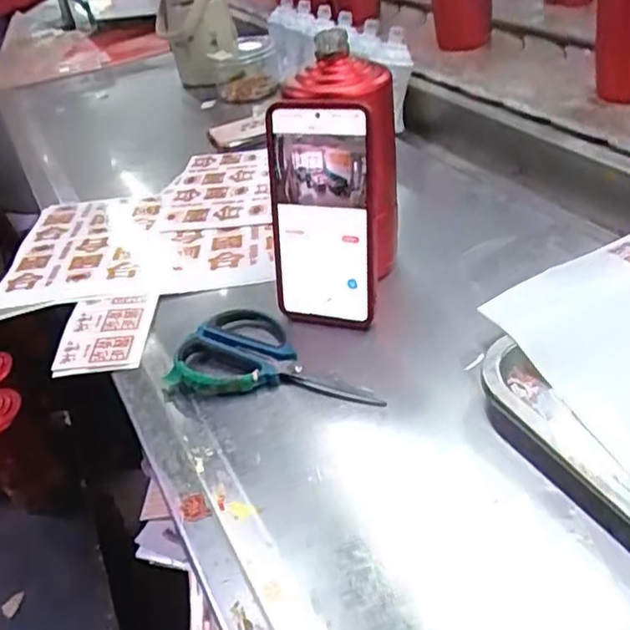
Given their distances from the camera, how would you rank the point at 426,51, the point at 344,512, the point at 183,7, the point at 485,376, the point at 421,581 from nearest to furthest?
the point at 421,581
the point at 344,512
the point at 485,376
the point at 426,51
the point at 183,7

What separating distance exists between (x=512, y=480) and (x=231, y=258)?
362 millimetres

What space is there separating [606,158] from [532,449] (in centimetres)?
35.1

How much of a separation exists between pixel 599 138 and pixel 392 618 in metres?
0.543

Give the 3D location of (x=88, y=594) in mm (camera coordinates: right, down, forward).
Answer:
(-277, 341, 806)

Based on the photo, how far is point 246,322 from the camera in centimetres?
54.8

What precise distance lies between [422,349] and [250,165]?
44.1 centimetres

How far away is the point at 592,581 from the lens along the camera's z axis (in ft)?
1.092

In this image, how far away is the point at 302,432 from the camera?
0.443 meters

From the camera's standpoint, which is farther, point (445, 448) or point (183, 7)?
point (183, 7)

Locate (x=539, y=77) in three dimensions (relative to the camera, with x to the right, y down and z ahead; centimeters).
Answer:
(27.5, -29.1, 80.8)

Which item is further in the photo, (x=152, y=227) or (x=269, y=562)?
(x=152, y=227)

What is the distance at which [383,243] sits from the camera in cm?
55.0

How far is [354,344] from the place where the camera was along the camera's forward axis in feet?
1.691

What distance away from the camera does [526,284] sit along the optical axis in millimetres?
507

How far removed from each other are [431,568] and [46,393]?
2.723ft

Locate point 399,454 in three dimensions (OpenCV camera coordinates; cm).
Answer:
(5.3, 8.8, 41.6)

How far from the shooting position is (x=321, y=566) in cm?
36.3

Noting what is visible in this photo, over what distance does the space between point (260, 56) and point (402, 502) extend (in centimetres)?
94.7

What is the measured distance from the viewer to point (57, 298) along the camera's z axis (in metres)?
0.607

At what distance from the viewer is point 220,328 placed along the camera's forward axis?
21.36 inches

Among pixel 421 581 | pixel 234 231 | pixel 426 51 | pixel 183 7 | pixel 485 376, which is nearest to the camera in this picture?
pixel 421 581
